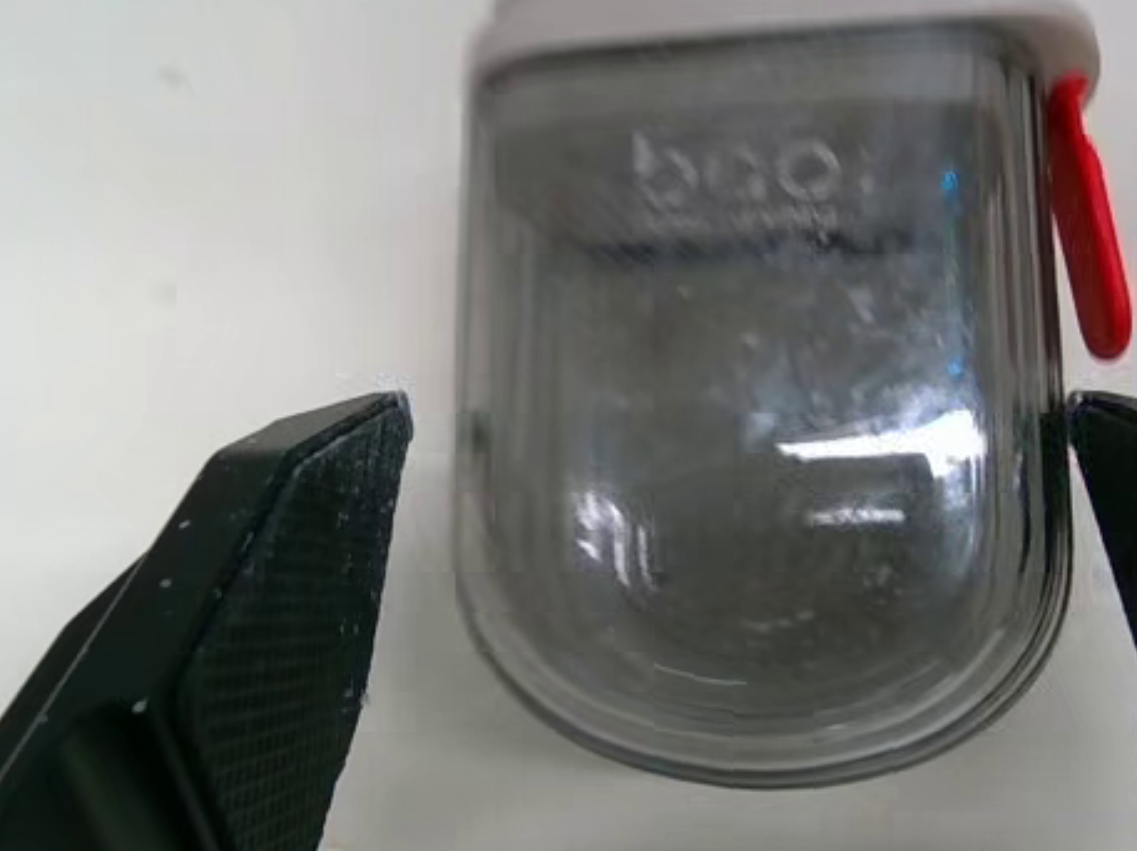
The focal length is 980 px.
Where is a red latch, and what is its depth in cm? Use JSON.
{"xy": [1083, 210], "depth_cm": 9.6}
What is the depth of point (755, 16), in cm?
9.5
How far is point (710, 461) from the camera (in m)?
0.10
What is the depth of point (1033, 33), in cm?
9.5
